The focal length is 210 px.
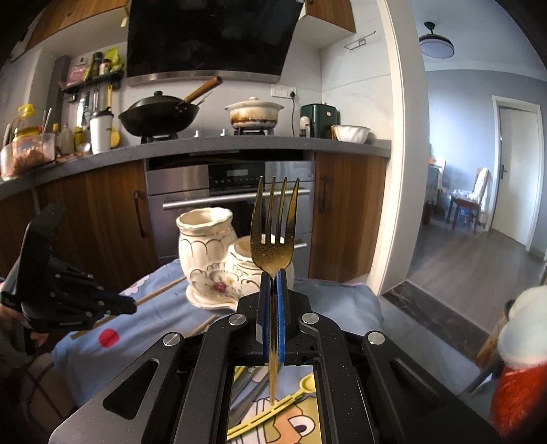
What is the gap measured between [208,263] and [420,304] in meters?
1.203

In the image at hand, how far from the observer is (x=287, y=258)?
12.6 cm

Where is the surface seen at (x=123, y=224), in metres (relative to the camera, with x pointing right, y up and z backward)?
(-0.479, -0.005, -0.552)

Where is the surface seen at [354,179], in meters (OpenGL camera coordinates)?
(0.355, 0.189, -0.868)

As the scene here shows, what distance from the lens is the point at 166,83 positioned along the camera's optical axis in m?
0.895

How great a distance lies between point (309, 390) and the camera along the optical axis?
7.03 inches

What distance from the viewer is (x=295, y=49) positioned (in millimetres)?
1092

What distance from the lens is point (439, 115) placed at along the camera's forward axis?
2229mm

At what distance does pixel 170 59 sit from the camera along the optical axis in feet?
2.527

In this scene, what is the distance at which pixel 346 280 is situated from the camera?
1.056 m

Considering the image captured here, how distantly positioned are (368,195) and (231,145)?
0.676m

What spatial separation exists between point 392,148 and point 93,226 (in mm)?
1271

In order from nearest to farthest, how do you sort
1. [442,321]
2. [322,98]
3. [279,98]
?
1. [442,321]
2. [279,98]
3. [322,98]

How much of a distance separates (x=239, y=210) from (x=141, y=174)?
13.77 inches

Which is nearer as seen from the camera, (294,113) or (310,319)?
(310,319)

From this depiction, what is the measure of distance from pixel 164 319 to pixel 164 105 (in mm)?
699

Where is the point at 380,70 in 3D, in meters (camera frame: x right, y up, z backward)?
(0.551, 0.788, -0.781)

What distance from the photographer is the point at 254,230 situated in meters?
0.134

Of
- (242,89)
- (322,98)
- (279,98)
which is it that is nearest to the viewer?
(242,89)

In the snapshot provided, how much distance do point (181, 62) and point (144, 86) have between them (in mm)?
250

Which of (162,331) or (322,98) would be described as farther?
(322,98)

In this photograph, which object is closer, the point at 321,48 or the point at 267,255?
the point at 267,255

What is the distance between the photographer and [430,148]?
99.60 inches
